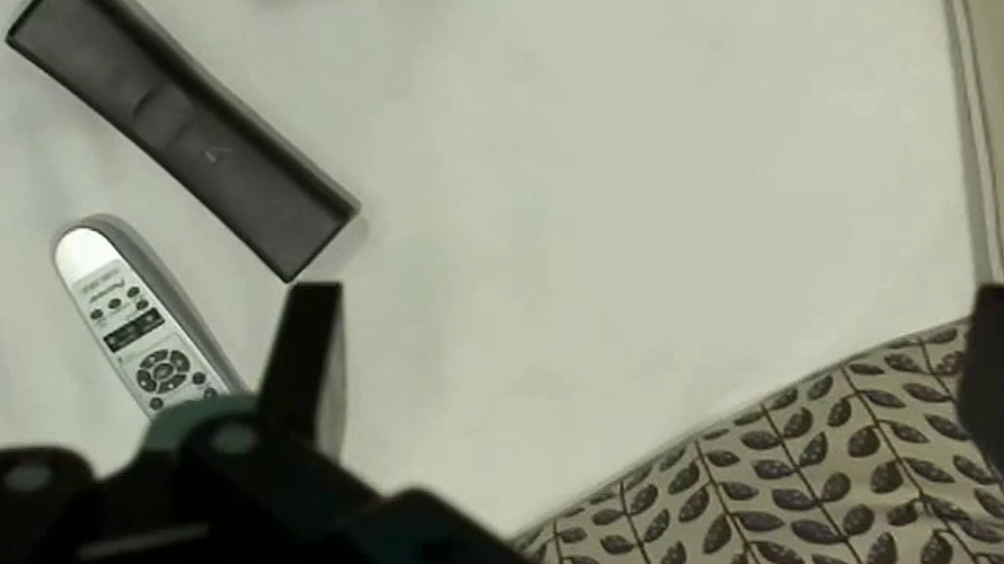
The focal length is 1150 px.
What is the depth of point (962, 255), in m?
0.611
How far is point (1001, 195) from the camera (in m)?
0.602
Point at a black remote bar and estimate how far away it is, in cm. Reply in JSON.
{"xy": [183, 124], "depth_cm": 58.5}
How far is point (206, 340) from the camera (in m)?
0.622
